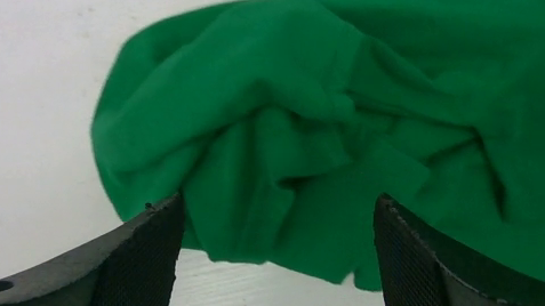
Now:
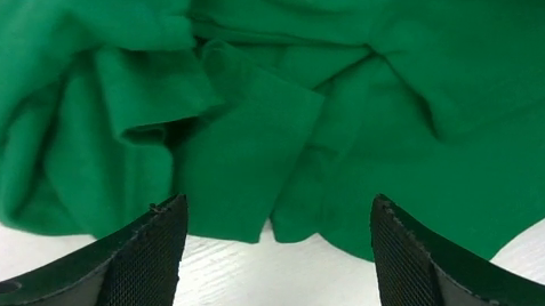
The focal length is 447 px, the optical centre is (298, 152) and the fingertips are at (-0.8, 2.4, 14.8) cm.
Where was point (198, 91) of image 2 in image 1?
[335, 150]
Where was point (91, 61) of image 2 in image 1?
[256, 113]
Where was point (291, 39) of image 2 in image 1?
[407, 112]
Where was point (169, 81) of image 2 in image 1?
[314, 138]
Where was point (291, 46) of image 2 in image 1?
[405, 118]
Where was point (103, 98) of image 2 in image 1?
[256, 145]
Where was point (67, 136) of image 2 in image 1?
[214, 169]
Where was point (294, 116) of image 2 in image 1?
[402, 183]
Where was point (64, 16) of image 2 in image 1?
[256, 81]
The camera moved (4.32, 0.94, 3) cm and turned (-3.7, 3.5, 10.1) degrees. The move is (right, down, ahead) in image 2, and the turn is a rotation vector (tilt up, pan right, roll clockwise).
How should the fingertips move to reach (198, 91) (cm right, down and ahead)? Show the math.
Same point in image 1: (335, 150)
Lens distortion: small
With the camera's turn undone = (335, 150) rotated by (3.7, -3.5, -10.1) degrees = (304, 117)
Disparity in x = 304 - 198 = 106 px
Pixels from centre = 304 - 298 = 6 px
Depth = (focal length * move right - pixels from centre * move ahead) / disparity = (447 * 4.32 - 6 * 3) / 106 = (1931.04 - 18) / 106 = 1913.04 / 106 = 18.0 cm
Right of the camera = (x - centre x) * depth / focal length = (198 - 298) * 18.0 / 447 = -4.0 cm
Down from the camera = (y - centre y) * depth / focal length = (91 - 152) * 18.0 / 447 = -2.5 cm
From the fingertips = (right, down, depth) - fingertips = (-4.0, -2.5, 18.0) - (-0.8, 2.4, 14.8) = (-3.2, -4.9, 3.2) cm
If I closed now, would that point be between the fingertips? no
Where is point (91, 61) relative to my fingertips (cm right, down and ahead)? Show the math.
Same point in image 1: (256, 113)
Lens distortion: small
With the camera's turn undone = (256, 113) rotated by (3.7, -3.5, -10.1) degrees = (219, 94)
Disparity in x = 219 - 91 = 128 px
Pixels from centre = 219 - 298 = -79 px
Depth = (focal length * move right - pixels from centre * move ahead) / disparity = (447 * 4.32 - (-79) * 3) / 128 = (1931.04 - (-237)) / 128 = 2168.04 / 128 = 16.9 cm
Right of the camera = (x - centre x) * depth / focal length = (91 - 298) * 16.9 / 447 = -7.8 cm
Down from the camera = (y - centre y) * depth / focal length = (61 - 152) * 16.9 / 447 = -3.4 cm
From the fingertips = (right, down, depth) - fingertips = (-7.8, -3.4, 16.9) - (-0.8, 2.4, 14.8) = (-7.0, -5.8, 2.1) cm
If I closed now, would that point be between the fingertips? no
